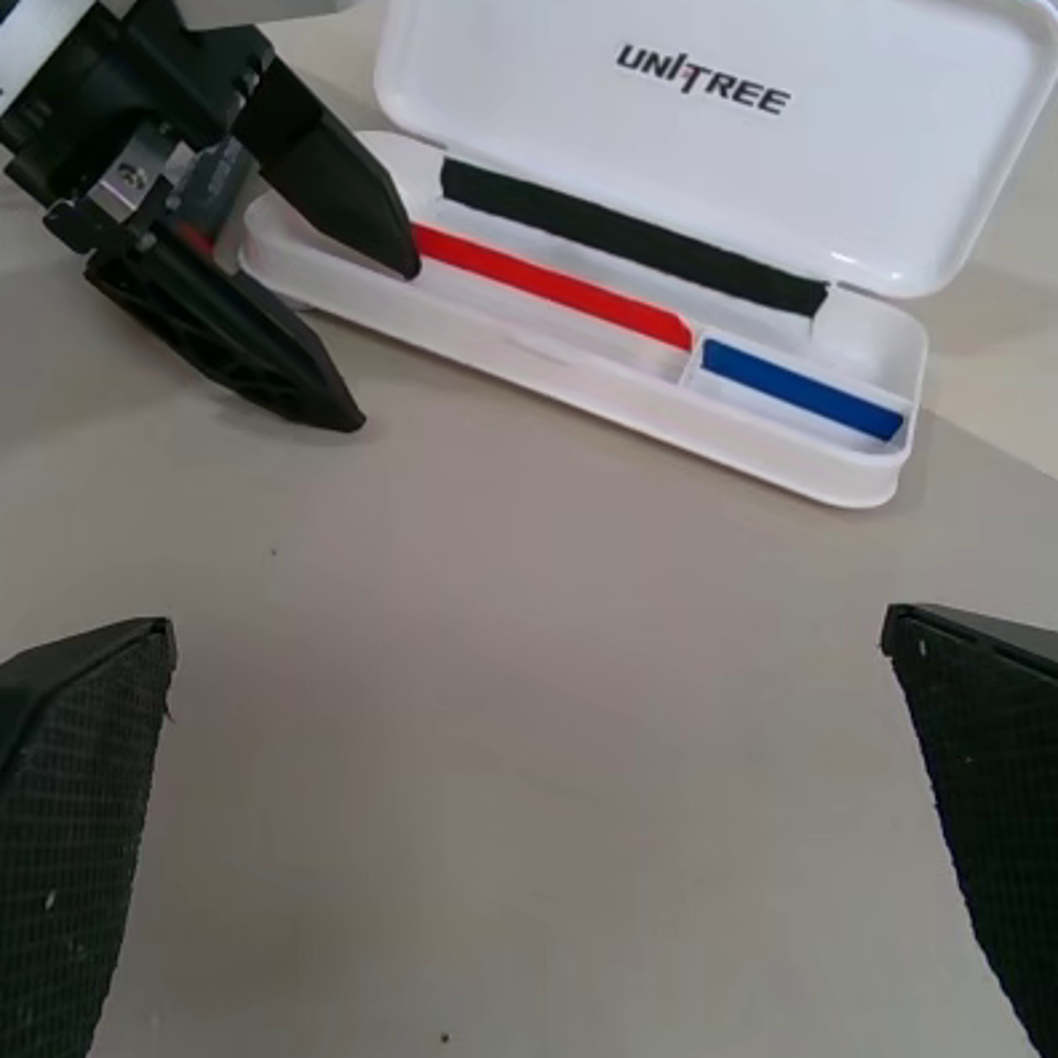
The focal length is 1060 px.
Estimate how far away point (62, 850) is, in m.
0.074
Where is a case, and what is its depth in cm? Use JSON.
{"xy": [813, 102], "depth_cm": 30.8}
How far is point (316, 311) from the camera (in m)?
0.311
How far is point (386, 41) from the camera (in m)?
0.351
